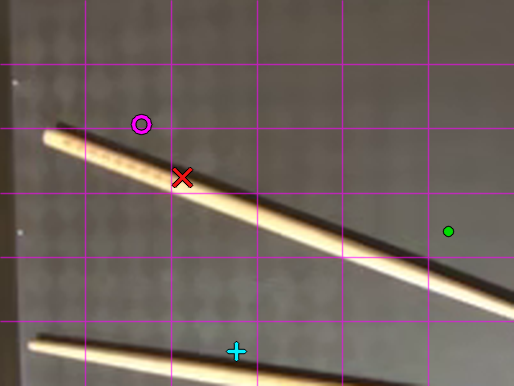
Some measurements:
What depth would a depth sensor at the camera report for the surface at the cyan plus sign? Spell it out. Fourteen inches
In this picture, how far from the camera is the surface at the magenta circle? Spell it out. Fifteen inches
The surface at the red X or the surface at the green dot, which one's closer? The surface at the green dot
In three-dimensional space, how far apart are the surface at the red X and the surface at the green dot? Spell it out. Five inches
